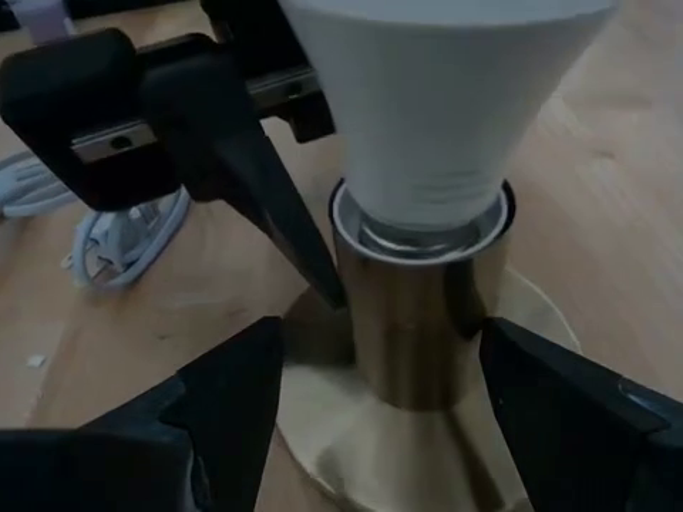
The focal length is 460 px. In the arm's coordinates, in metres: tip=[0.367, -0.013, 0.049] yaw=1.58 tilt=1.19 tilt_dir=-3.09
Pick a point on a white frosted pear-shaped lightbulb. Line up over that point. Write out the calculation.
White frosted pear-shaped lightbulb: at (441, 70)
Spot straight below the gripper: (382, 337)
Offset right in the picture ≈ 0.010 m
Offset up in the picture ≈ -0.009 m (measured parallel to the ground, though from here the point appears above the landing spot)
Picture right, in the arm's axes = (cos(yaw), sin(yaw)) = (cos(1.58), sin(1.58)) = (-0.009, 1.000)
Picture up, in the arm's axes = (-sin(yaw), cos(yaw)) = (-1.000, -0.009)
Move = offset right × picture right + offset up × picture up = 0.010 × (-0.009, 1.000) + (-0.009) × (-1.000, -0.009) = (0.009, 0.010) m
Target = tip + move = (0.367, -0.013) + (0.009, 0.010) = (0.376, -0.003) m
Length of the move = √(0.009² + 0.010²) = 0.013 m
Lined up before the move (within 0.02 m)? 0.013 < 0.02, so yes
